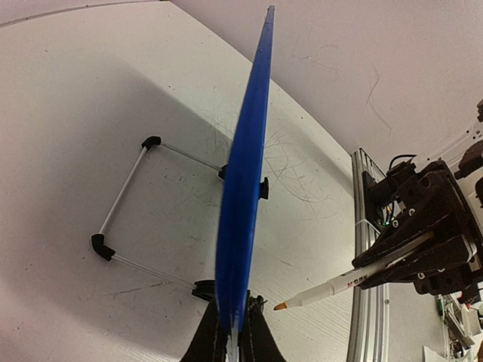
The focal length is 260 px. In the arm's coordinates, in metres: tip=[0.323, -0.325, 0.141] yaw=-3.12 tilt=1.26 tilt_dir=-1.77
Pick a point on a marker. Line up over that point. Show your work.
Marker: pixel (352, 278)
Where the gripper would land: (144, 332)
Error right in the image ≈ 0.075 m
Error up in the image ≈ 0.019 m
Image right, in the arm's axes = (cos(yaw), sin(yaw)) = (cos(-3.12), sin(-3.12)) = (-1.000, -0.022)
Image up, in the arm's axes = (-sin(yaw), cos(yaw)) = (0.022, -1.000)
Move = error right * image right + error up * image up = 0.075 * (-1.000, -0.022) + 0.019 * (0.022, -1.000) = (-0.075, -0.021) m
Target = tip + move = (0.323, -0.325) + (-0.075, -0.021) = (0.248, -0.346) m
Distance to move = sqrt((-0.075)^2 + (-0.021)^2) = 0.078 m
Lined up before the move (within 0.02 m)? 0.078 >= 0.02, so no
